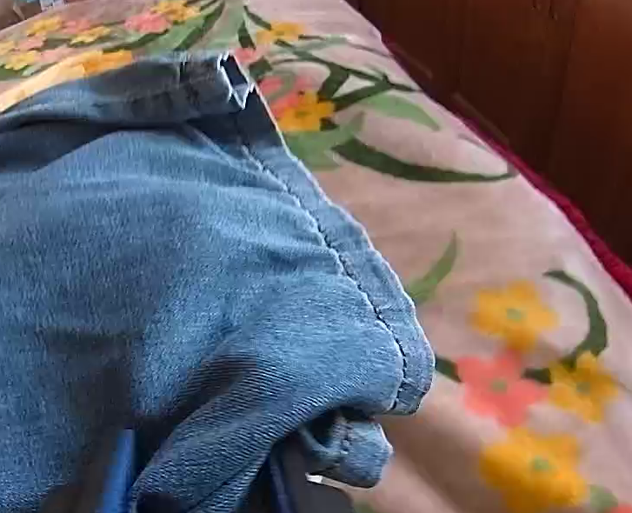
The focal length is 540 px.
### Say how far the spot at pixel [176, 99] is from the spot at pixel [302, 353]. [inches] Number only.
5.1

### Say how far the spot at pixel [529, 316] is from the spot at pixel [16, 13]. [inches] Number only.
73.3

### Say how far the spot at pixel [306, 320] is from the spot at pixel [213, 129]. [inches] Number only.
4.1

### Between the spot at pixel [306, 320] and the spot at pixel [213, 129], how much farther out is the latter (inches)? Number only.
2.8

### Camera distance of the spot at pixel [176, 99] (inches)? Number only.
8.0

### distance from camera to the spot at pixel [302, 353] (inches)? Number only.
4.8

### Camera distance of the spot at pixel [529, 316] (inches)? Number only.
18.7

